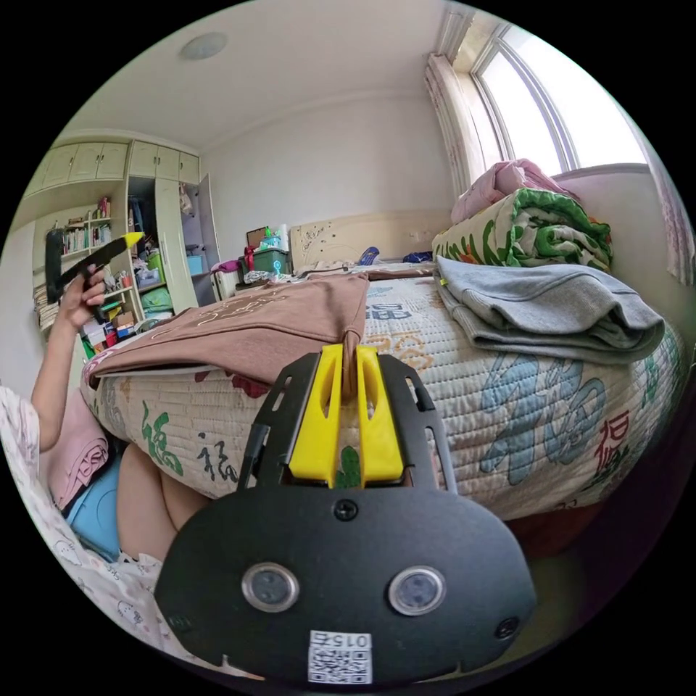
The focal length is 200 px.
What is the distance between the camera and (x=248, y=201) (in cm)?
276.3

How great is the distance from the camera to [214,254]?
3.21m

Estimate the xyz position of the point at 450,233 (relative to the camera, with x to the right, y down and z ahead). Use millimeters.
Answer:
(723, -819, 1166)

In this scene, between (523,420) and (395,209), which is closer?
(523,420)

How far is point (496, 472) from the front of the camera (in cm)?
14.8

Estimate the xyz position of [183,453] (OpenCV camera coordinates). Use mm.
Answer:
(-257, 160, 239)

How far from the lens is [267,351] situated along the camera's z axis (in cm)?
23.3

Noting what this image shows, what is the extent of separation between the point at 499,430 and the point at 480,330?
0.345ft

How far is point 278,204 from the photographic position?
2.77 metres

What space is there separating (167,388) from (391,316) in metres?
0.39

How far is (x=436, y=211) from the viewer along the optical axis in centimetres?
254.1

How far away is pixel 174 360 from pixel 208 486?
20.5 cm

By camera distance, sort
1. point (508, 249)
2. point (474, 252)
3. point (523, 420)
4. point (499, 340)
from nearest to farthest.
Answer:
1. point (523, 420)
2. point (499, 340)
3. point (508, 249)
4. point (474, 252)

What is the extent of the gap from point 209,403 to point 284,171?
12.748 ft

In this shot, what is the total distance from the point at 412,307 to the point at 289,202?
3.52 m

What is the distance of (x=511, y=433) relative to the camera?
6.04 inches

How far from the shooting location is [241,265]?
290.8 centimetres

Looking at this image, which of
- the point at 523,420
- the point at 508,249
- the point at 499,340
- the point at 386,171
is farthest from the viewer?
the point at 386,171

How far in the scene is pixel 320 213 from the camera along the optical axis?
2798 millimetres

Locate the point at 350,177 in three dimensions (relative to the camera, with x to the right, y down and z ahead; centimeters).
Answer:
(7.5, -269.1, 250.1)

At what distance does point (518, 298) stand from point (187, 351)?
0.48 m

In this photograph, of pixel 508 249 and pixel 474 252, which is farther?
pixel 474 252

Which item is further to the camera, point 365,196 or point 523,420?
point 365,196
